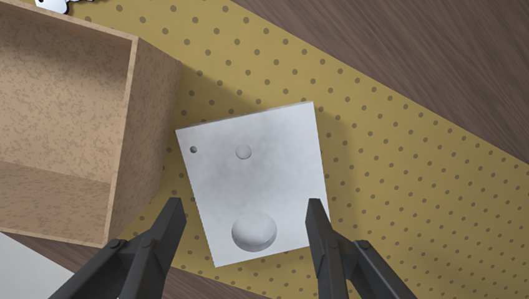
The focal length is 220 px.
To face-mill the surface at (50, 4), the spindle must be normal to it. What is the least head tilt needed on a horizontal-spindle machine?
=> Approximately 90 deg.
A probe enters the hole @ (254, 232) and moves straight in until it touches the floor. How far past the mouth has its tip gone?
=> Approximately 1 cm.
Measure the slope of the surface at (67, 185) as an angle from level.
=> Approximately 90 deg.
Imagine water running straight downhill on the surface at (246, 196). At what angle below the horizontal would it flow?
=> Approximately 0 deg.
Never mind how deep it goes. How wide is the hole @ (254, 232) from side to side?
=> Approximately 4 cm.
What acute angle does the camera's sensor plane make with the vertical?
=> Approximately 77 deg.
